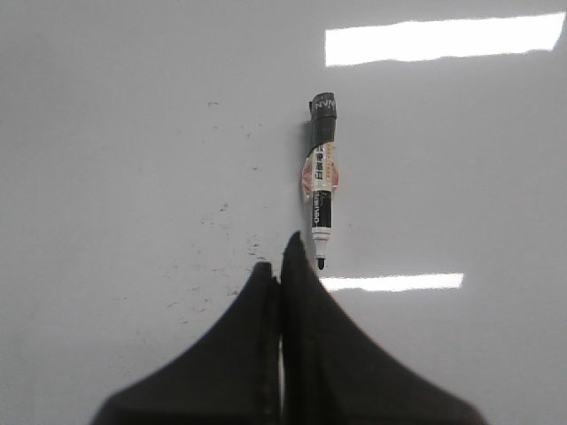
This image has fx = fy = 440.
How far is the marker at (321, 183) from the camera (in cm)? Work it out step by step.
Actual size ~ 13.6 cm
Opposite edges: (320, 94), (323, 268)
Size in the image = sqrt((323 - 320)**2 + (268 - 94)**2) = 174 px
Distance = focal length * actual size / size in the image = 440 * 13.6 / 174 = 34.4 cm
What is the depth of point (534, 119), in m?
0.365
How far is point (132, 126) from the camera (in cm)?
36.9
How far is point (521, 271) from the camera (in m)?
0.335
